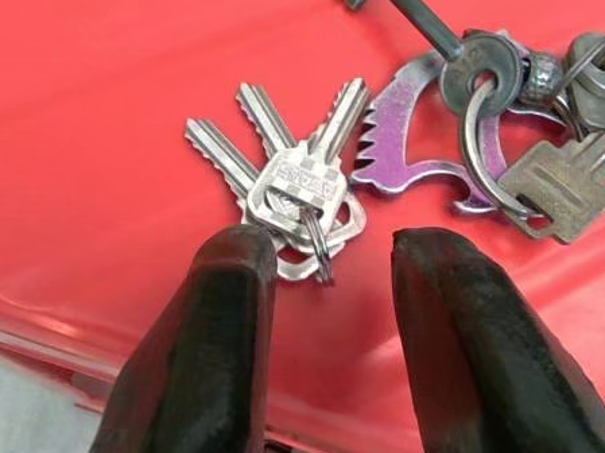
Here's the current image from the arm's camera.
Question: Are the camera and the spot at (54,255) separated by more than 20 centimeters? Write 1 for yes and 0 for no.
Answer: 0

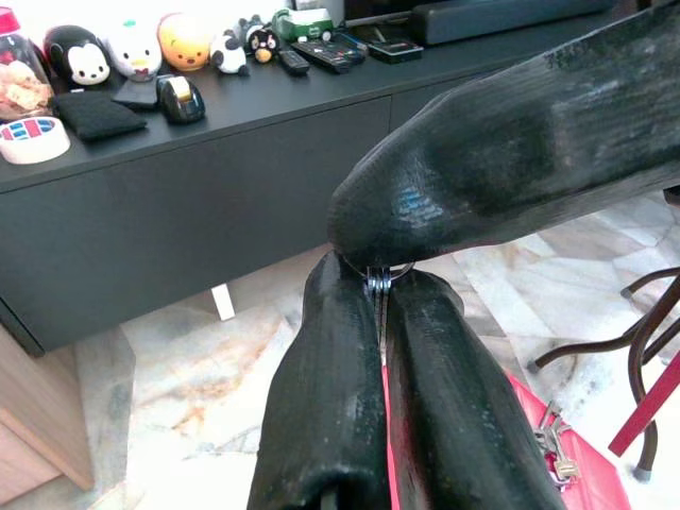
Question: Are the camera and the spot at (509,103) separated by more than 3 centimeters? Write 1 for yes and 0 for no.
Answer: 1

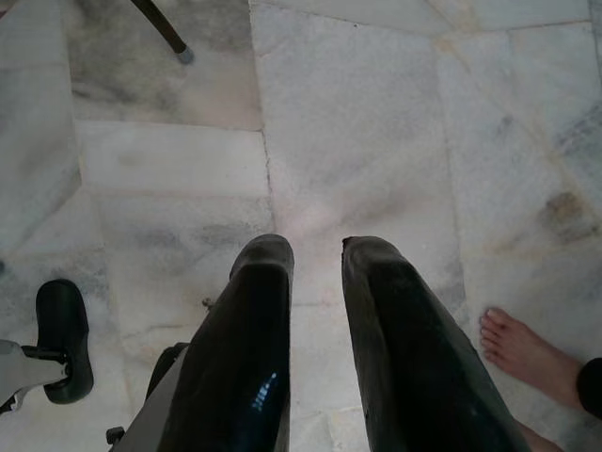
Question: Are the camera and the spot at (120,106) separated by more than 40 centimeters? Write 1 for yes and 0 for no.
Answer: 1

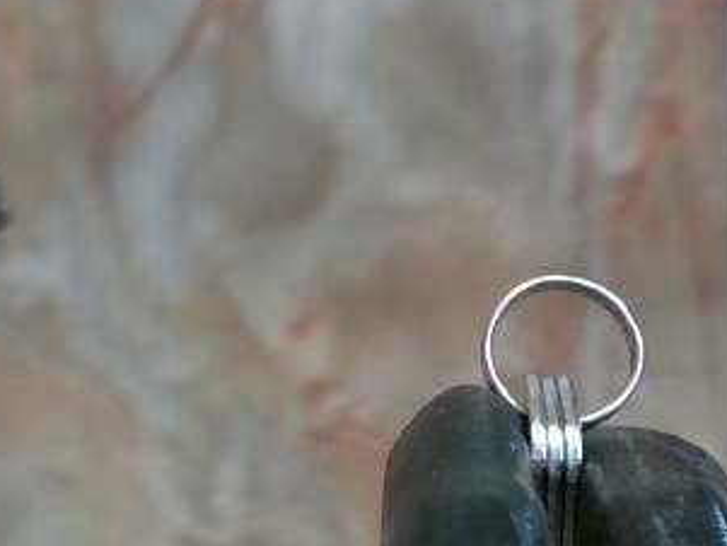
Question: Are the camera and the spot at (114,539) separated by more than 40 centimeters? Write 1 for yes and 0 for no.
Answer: 0

